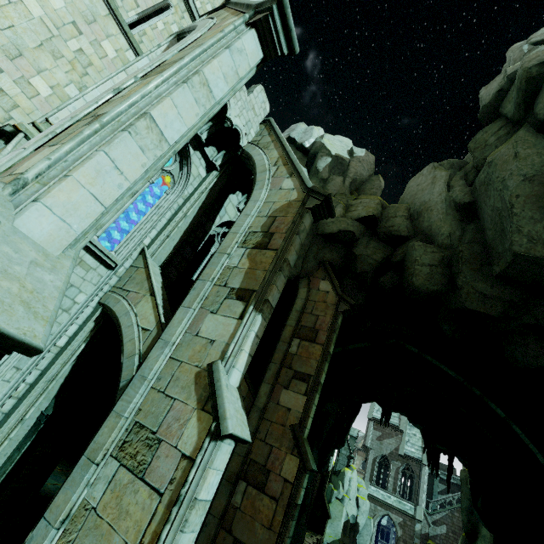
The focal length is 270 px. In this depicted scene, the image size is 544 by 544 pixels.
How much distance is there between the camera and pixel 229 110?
10938 millimetres

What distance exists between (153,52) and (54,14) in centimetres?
255

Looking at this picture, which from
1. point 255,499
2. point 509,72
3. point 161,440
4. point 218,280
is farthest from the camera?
point 509,72

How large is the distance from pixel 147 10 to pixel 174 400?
1190 cm

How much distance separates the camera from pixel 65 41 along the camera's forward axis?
7.20 metres

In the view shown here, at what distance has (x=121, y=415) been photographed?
552 centimetres

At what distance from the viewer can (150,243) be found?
31.9ft

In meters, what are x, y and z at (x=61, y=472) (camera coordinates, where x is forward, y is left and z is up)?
(9.98, 7.72, -7.34)

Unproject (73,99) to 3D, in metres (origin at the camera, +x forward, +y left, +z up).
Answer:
(7.02, 5.12, 4.44)

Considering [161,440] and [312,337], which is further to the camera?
[312,337]

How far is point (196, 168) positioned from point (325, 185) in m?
8.91

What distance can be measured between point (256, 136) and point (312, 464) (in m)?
13.1

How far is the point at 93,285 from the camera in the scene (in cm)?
846

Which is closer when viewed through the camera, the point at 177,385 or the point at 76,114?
the point at 76,114

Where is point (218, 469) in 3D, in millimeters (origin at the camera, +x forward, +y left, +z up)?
(4703, 919, -3417)

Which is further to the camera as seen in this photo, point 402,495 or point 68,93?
point 402,495

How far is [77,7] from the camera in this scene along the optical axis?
24.1 feet

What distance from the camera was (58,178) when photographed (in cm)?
270

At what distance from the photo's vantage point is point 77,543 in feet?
14.4

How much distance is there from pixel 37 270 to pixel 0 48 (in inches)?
296

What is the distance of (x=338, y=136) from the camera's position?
20672 millimetres

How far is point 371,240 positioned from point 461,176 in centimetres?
519

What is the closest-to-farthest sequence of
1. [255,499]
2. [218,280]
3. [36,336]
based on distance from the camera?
1. [36,336]
2. [218,280]
3. [255,499]
